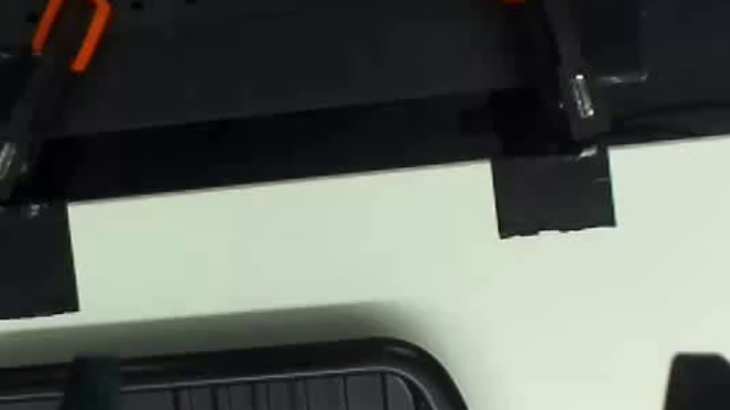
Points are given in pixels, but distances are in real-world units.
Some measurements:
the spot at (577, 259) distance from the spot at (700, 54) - 0.111 m
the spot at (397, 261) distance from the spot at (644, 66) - 0.136 m
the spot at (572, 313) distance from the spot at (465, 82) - 0.110 m
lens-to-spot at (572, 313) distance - 0.446 m
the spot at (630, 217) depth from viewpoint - 0.446 m
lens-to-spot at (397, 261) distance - 0.437 m
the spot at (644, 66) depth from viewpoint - 0.465 m
